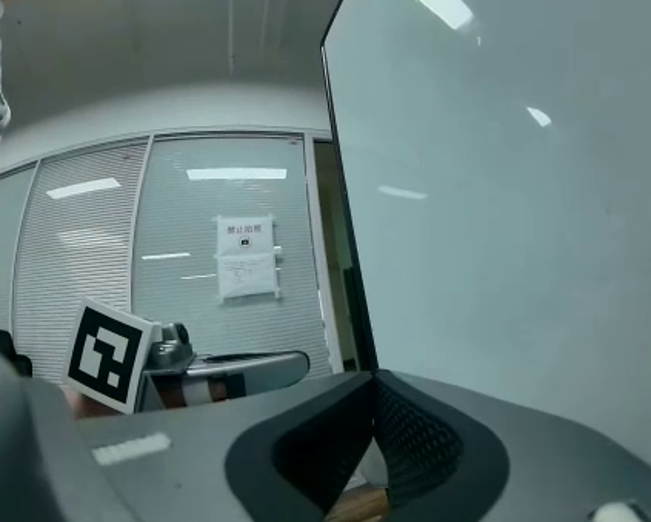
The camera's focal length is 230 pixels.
The spot at (222,147) — depth (centimetres)? Round it. Leave out the unit. 146
does the spot at (417,171) sit closer to the lens than the spot at (504,173) does
(yes/no) No.
From the camera, how far is the spot at (296,85) (centimetres)? Round it. Leave out the unit. 170
